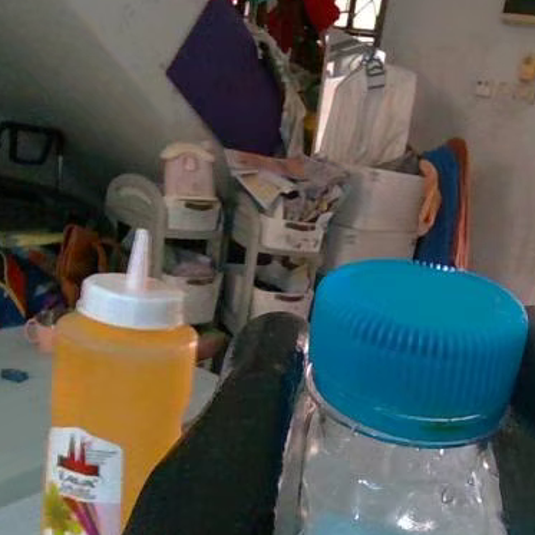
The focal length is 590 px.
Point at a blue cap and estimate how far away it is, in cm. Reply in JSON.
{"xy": [415, 343], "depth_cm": 6.9}
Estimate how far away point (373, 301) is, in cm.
7.5
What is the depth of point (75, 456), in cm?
22.3
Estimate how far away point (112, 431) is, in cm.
22.2
